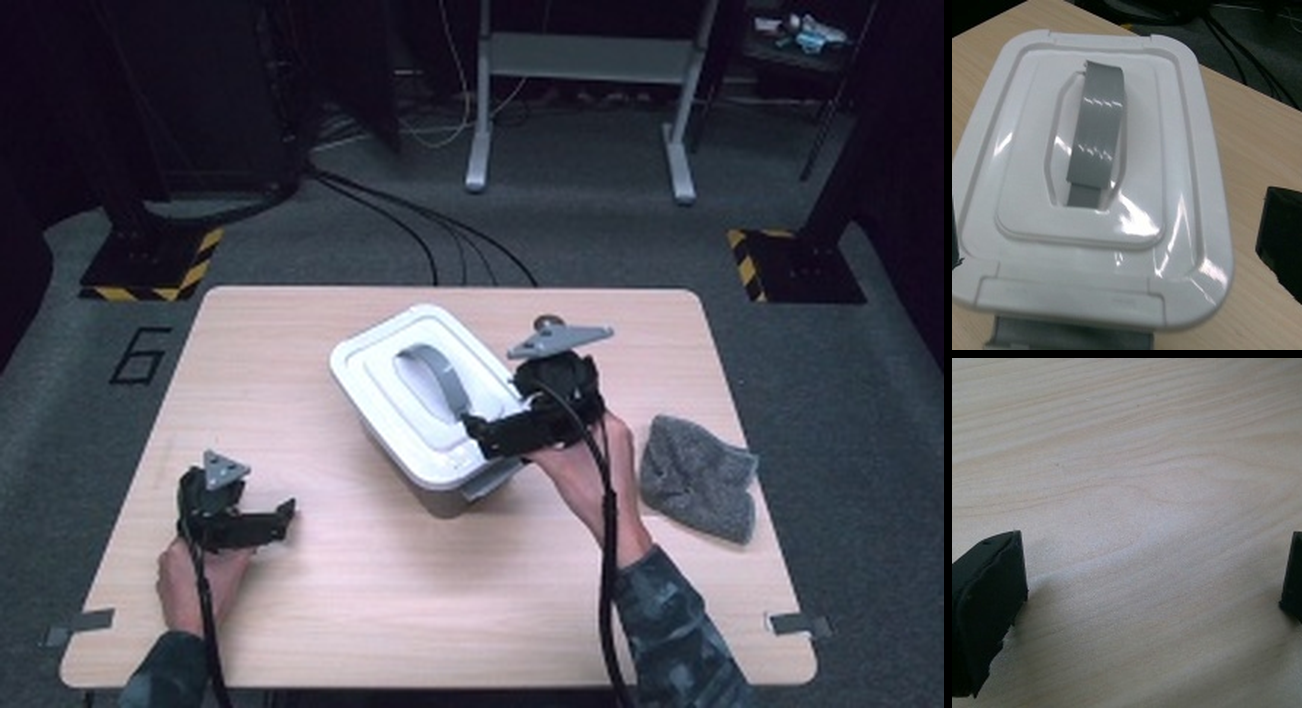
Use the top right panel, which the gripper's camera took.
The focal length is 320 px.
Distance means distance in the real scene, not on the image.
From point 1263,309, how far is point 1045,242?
0.720ft

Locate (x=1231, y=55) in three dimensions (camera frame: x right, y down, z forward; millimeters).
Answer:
(488, -567, 1598)

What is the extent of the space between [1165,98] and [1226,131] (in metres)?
0.197

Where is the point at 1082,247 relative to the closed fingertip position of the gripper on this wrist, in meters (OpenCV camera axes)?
(-0.016, 0.033, 0.060)

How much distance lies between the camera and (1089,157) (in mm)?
180

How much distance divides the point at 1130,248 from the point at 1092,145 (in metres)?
0.061

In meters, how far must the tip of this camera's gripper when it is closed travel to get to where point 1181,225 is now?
0.084

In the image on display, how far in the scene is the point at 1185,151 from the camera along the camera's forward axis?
0.708ft

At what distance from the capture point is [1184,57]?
0.271 metres

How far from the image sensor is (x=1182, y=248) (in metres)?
0.177

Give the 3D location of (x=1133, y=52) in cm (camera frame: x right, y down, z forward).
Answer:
(0.5, -10.5, 27.6)

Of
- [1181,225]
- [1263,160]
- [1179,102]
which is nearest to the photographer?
[1181,225]

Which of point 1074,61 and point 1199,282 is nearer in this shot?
point 1199,282

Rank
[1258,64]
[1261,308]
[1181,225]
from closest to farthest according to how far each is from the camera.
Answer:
[1181,225], [1261,308], [1258,64]

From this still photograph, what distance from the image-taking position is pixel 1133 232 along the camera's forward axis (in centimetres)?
17.7

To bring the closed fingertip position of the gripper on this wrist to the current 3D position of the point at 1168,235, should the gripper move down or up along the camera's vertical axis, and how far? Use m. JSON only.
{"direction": "down", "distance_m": 0.027}

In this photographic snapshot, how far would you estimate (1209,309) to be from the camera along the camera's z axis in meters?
0.157

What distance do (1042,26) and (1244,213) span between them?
0.422 metres

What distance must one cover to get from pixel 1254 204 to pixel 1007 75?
27.8 cm

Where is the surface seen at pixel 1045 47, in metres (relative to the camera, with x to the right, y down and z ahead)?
(-0.071, -0.112, 0.270)

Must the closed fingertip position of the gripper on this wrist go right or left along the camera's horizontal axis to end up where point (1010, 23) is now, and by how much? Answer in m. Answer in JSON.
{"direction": "left", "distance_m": 0.188}

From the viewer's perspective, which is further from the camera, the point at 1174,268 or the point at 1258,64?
the point at 1258,64

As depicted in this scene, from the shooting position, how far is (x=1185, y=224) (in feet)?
0.606

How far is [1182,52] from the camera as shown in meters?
0.276

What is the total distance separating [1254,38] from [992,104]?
1.778 m

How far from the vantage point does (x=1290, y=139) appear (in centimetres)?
42.2

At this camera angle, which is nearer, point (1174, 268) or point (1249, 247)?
point (1174, 268)
